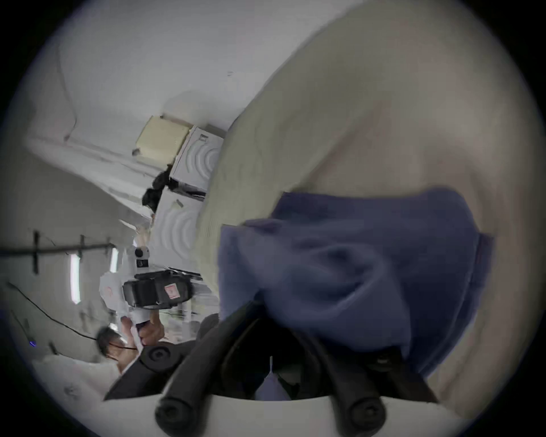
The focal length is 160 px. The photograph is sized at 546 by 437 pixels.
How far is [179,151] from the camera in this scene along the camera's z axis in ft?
3.732

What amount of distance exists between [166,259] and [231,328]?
48.86 inches

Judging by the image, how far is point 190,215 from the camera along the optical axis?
1.141 metres

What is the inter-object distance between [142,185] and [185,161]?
107.6cm

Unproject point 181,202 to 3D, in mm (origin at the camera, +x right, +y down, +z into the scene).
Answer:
(-703, -129, 1113)

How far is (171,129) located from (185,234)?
103.6 centimetres

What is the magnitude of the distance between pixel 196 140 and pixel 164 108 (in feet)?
1.741

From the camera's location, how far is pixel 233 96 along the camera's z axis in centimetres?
99.1

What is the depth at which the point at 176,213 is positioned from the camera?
42.63 inches

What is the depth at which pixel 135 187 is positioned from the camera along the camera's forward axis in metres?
1.561

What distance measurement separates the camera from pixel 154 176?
1.712 m

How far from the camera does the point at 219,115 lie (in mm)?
1204

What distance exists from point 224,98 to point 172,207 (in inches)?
37.27

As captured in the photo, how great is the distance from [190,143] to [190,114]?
1.075 ft

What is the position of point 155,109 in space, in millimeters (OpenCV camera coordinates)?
(-1160, -1078, 1078)

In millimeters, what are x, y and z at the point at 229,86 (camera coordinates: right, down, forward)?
(-317, -972, 899)

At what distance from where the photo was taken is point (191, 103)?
105.1cm

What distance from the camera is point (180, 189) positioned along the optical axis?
1171mm
